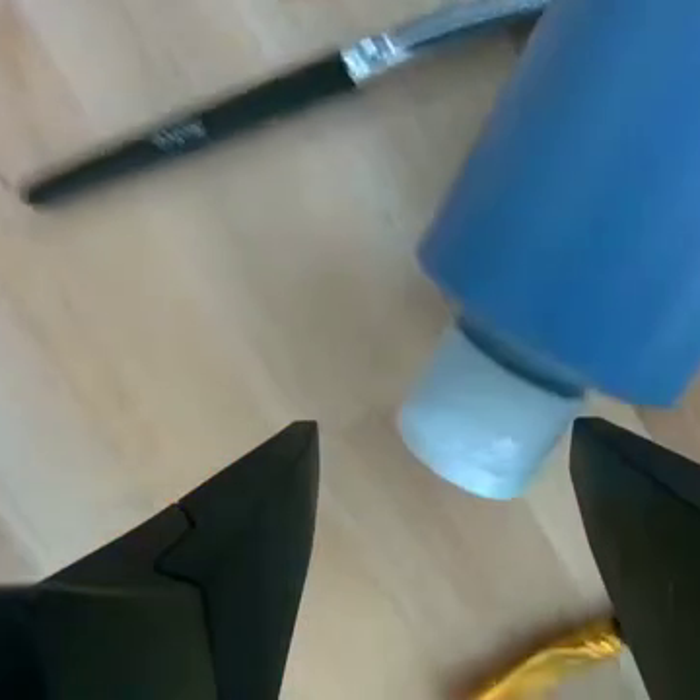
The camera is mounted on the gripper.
If the white cap @ (483, 420) and the blue bottle @ (689, 115) swapped places, would the white cap @ (483, 420) end up farther right in the picture?
yes

If I add a logo on one half, which half makes it overlap the white cap @ (483, 420), left or right?
right

Starting a slow upward pan at the bottom of the picture, which would a viewer see before the other: the blue bottle @ (689, 115) or the white cap @ (483, 420)?
the white cap

If air were blown at the blue bottle @ (689, 115) from the outside inward toward the photo's middle, which way would the blue bottle @ (689, 115) be pushed, left or right?
left

When handing tools across in bottom-to-top image order, which of the blue bottle @ (689, 115) or the white cap @ (483, 420) passes over first?
the white cap

